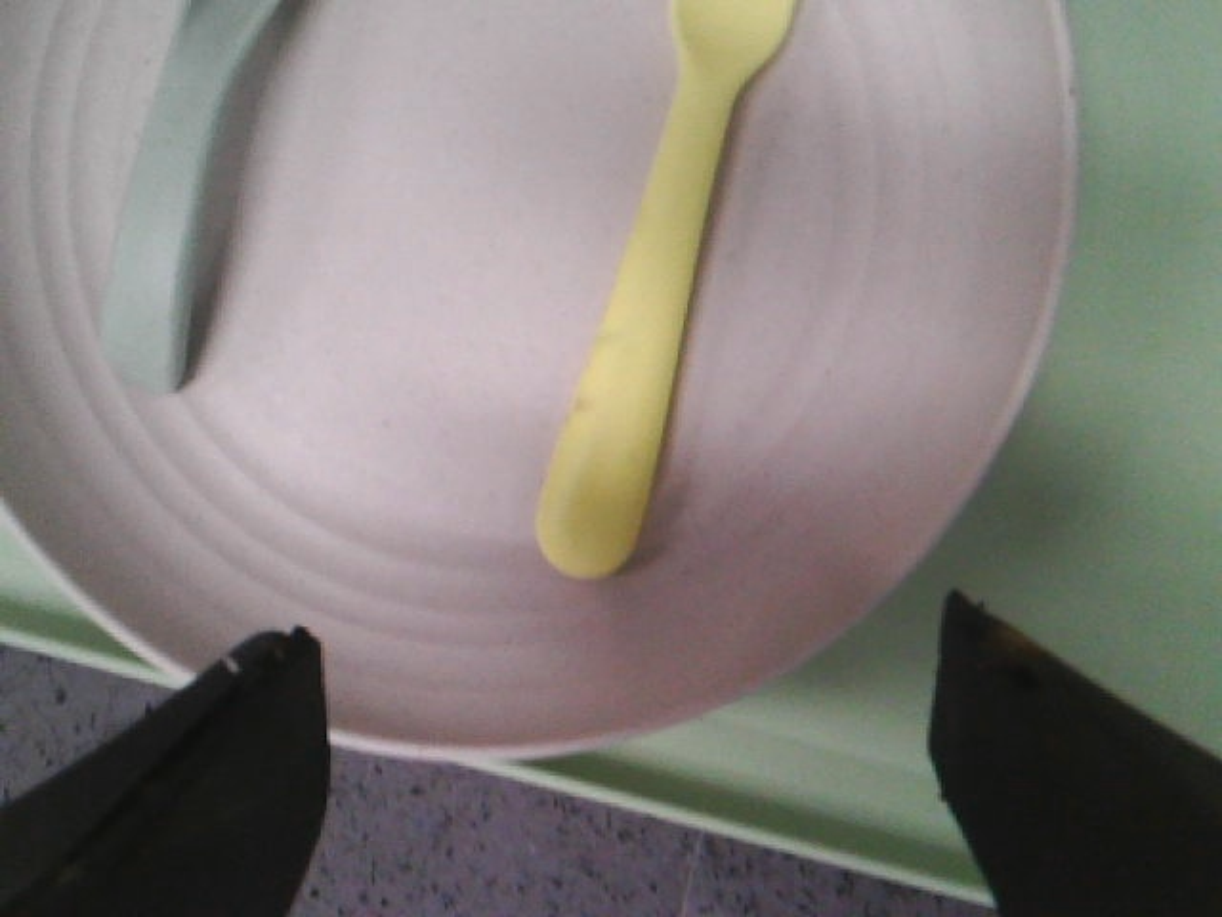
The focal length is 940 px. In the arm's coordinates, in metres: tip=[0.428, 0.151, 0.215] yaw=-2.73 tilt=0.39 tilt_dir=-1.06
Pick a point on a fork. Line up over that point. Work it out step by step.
Fork: pixel (650, 325)
Going straight down, the gripper lands at: (641, 599)
Error right in the picture ≈ 0.003 m
Error up in the picture ≈ 0.057 m
Picture right, in the arm's axes = (cos(yaw), sin(yaw)) = (cos(-2.73), sin(-2.73)) = (-0.916, -0.400)
Picture up, in the arm's axes = (-sin(yaw), cos(yaw)) = (0.400, -0.916)
Move = error right · picture right + error up · picture up = 0.003 · (-0.916, -0.400) + 0.057 · (0.400, -0.916) = (0.020, -0.053) m
Goal = tip + move = (0.428, 0.151) + (0.020, -0.053) = (0.448, 0.098) m
Distance to move = √(0.020² + (-0.053)²) = 0.057 m
Lined up before the move (within 0.02 m)? 0.057 ≥ 0.02, so no
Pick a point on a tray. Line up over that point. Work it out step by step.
Tray: pixel (1127, 383)
Going straight down, the gripper lands at: (641, 599)
Error right in the picture ≈ 0.107 m
Error up in the picture ≈ 0.044 m
Picture right, in the arm's axes = (cos(yaw), sin(yaw)) = (cos(-2.73), sin(-2.73)) = (-0.916, -0.400)
Picture up, in the arm's axes = (-sin(yaw), cos(yaw)) = (0.400, -0.916)
Move = error right · picture right + error up · picture up = 0.107 · (-0.916, -0.400) + 0.044 · (0.400, -0.916) = (-0.080, -0.083) m
Goal = tip + move = (0.428, 0.151) + (-0.080, -0.083) = (0.348, 0.068) m
Distance to move = √((-0.080)² + (-0.083)²) = 0.115 m
Lined up before the move (within 0.02 m)? 0.115 ≥ 0.02, so no
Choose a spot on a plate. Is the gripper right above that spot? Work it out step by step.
Plate: pixel (382, 383)
Going straight down, the gripper lands at: (641, 599)
Error right in the picture ≈ -0.057 m
Error up in the picture ≈ 0.048 m
Picture right, in the arm's axes = (cos(yaw), sin(yaw)) = (cos(-2.73), sin(-2.73)) = (-0.916, -0.400)
Picture up, in the arm's axes = (-sin(yaw), cos(yaw)) = (0.400, -0.916)
Move = error right · picture right + error up · picture up = -0.057 · (-0.916, -0.400) + 0.048 · (0.400, -0.916) = (0.071, -0.021) m
Goal = tip + move = (0.428, 0.151) + (0.071, -0.021) = (0.499, 0.130) m
Distance to move = √(0.071² + (-0.021)²) = 0.074 m
Lined up (within 0.02 m)? 0.074 ≥ 0.02, so no
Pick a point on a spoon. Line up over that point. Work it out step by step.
Spoon: pixel (172, 211)
Going straight down, the gripper lands at: (641, 599)
Error right in the picture ≈ -0.094 m
Error up in the picture ≈ 0.082 m
Picture right, in the arm's axes = (cos(yaw), sin(yaw)) = (cos(-2.73), sin(-2.73)) = (-0.916, -0.400)
Picture up, in the arm's axes = (-sin(yaw), cos(yaw)) = (0.400, -0.916)
Move = error right · picture right + error up · picture up = -0.094 · (-0.916, -0.400) + 0.082 · (0.400, -0.916) = (0.119, -0.038) m
Goal = tip + move = (0.428, 0.151) + (0.119, -0.038) = (0.547, 0.113) m
Distance to move = √(0.119² + (-0.038)²) = 0.125 m
Lined up before the move (within 0.02 m)? 0.125 ≥ 0.02, so no
